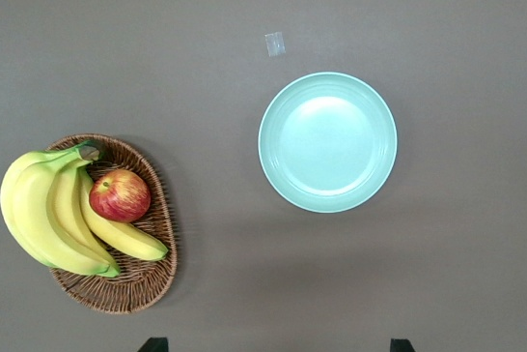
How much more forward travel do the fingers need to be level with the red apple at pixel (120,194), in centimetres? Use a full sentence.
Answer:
Depth-wise, along the approach, the red apple at pixel (120,194) lies in front of the fingers by 34.8 cm.
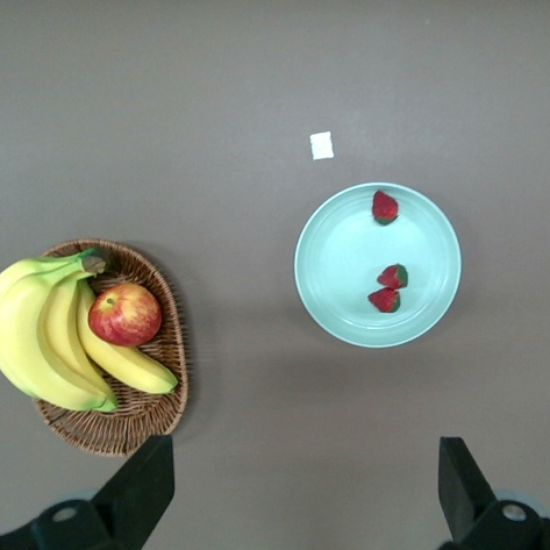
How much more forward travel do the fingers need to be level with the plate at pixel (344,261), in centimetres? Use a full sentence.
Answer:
Depth-wise, along the approach, the plate at pixel (344,261) lies in front of the fingers by 39.7 cm.
